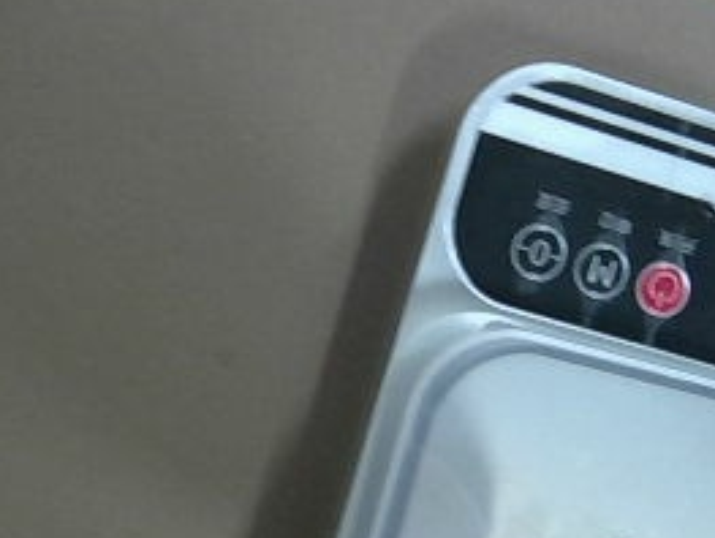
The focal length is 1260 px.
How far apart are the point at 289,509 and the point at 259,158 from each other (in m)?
0.077

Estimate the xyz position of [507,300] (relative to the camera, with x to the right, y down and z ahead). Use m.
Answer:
(0.031, 0.007, 0.265)

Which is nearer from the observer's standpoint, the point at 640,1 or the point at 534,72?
the point at 534,72

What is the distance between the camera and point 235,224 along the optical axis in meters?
0.270

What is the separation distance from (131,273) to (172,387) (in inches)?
1.03

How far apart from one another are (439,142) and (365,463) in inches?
2.86

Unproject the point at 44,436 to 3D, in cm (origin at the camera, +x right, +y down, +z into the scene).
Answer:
(-6.6, 3.5, 26.4)

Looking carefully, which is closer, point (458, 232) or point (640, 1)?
point (458, 232)

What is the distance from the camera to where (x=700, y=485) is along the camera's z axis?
0.262m

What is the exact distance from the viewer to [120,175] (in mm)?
264

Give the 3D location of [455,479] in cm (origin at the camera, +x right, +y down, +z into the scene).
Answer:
(1.9, 4.2, 25.0)

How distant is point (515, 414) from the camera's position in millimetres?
253

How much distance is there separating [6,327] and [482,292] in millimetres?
99

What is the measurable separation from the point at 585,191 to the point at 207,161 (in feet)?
0.261

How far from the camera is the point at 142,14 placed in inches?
10.32

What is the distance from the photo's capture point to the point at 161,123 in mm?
265

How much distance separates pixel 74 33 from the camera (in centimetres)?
25.9

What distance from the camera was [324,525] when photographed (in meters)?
0.281

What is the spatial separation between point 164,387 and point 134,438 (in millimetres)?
13

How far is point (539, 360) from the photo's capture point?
0.253 meters

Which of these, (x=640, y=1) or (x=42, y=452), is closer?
(x=42, y=452)
